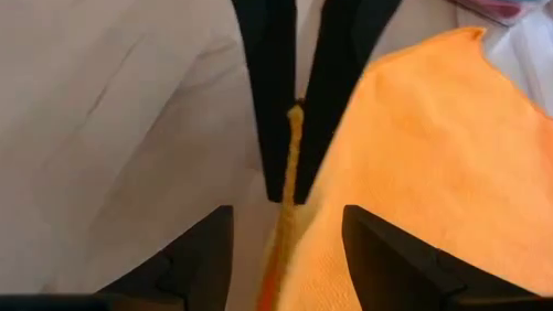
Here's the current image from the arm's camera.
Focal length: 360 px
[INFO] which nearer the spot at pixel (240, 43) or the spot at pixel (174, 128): spot at pixel (174, 128)
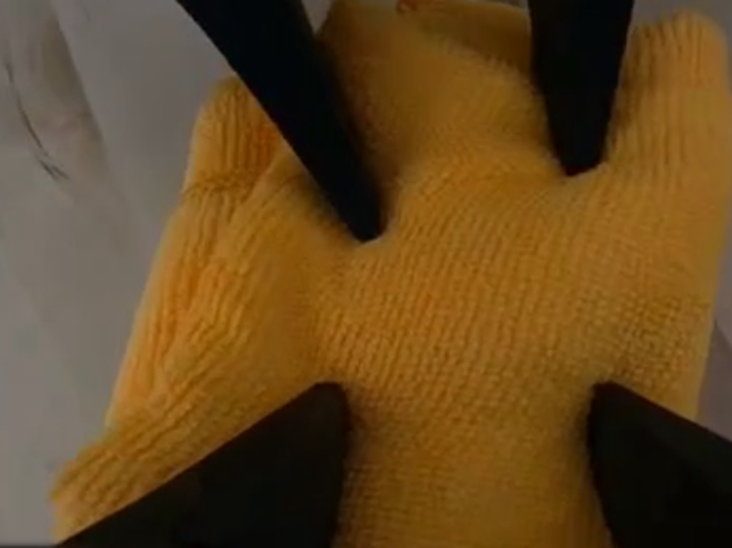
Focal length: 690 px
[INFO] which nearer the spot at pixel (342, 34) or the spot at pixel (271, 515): spot at pixel (271, 515)
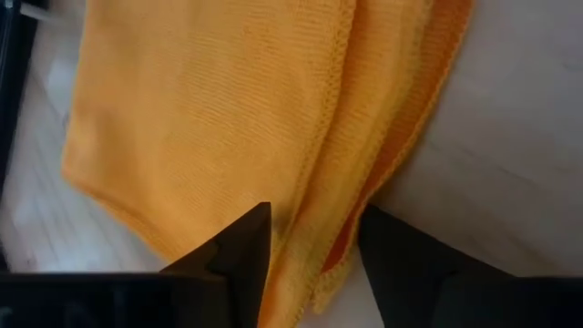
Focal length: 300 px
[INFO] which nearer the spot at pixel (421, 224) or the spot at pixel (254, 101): spot at pixel (421, 224)
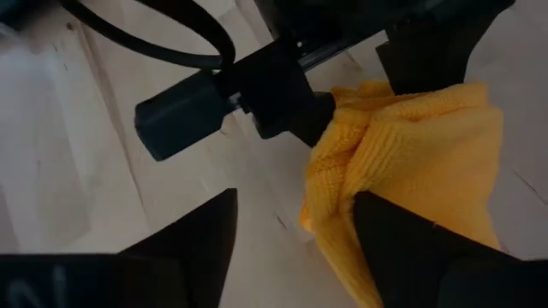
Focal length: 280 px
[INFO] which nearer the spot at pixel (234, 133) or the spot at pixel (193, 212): spot at pixel (193, 212)
